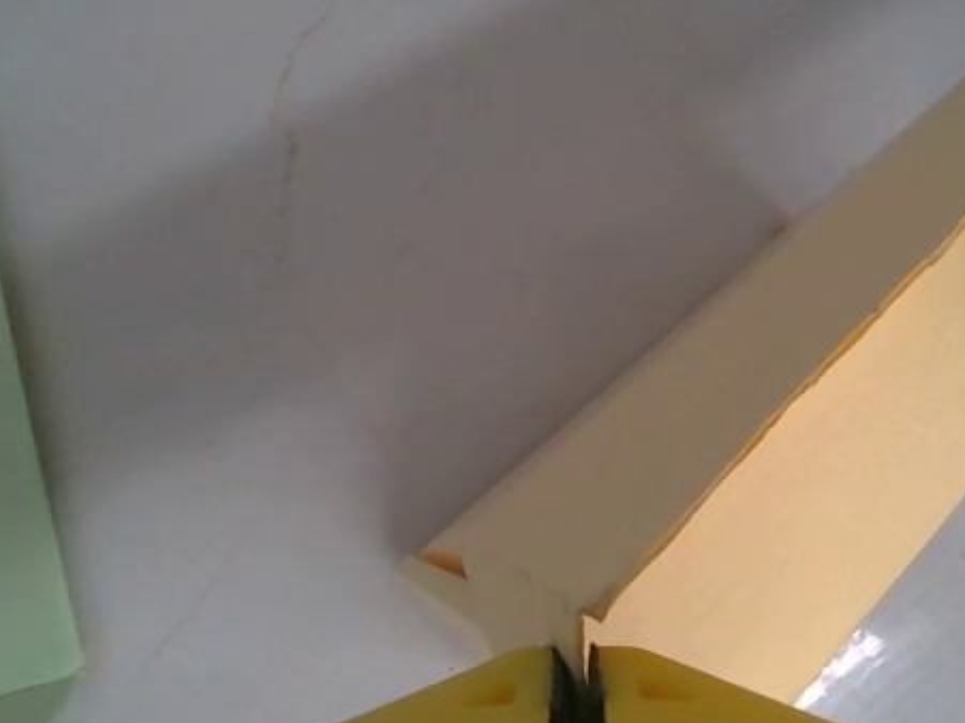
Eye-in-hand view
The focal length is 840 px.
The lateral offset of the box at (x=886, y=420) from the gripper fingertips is 5.0 centimetres right.
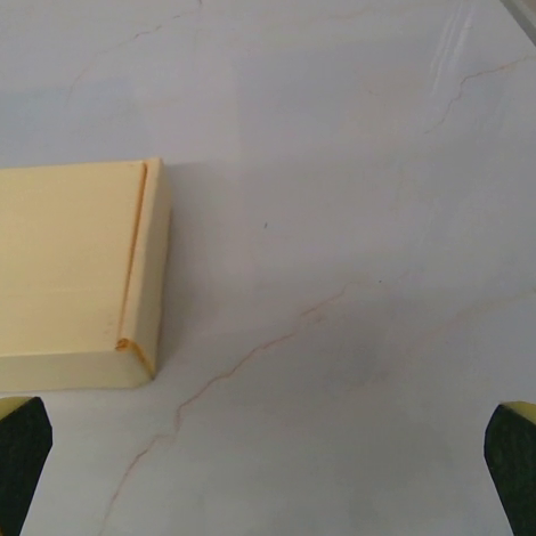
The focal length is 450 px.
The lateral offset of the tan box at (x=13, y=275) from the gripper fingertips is 10.8 centimetres left.
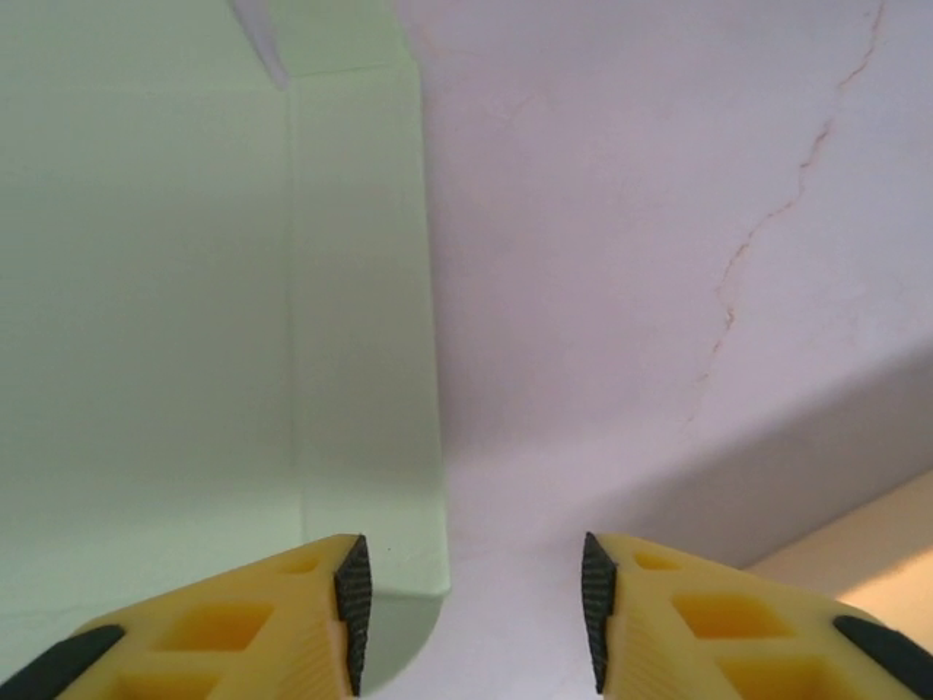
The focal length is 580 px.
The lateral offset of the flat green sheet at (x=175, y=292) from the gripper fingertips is 8.3 centimetres left.
